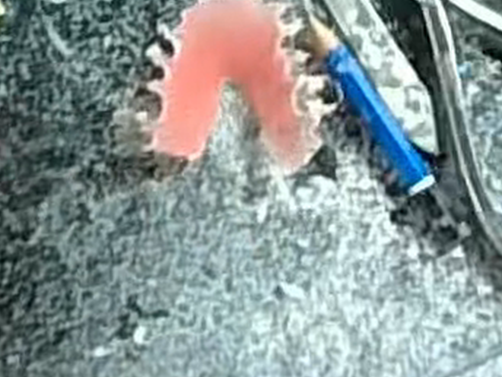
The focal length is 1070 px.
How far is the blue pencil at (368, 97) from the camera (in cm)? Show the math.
Edges: (307, 21), (425, 192)
Real span across the view ≈ 5.9 cm
Apparent span = sqrt((425 - 307)^2 + (192 - 21)^2) = 208 px
Depth = focal length * real span / apparent span = 1070 * 5.9 / 208 = 30.4 cm
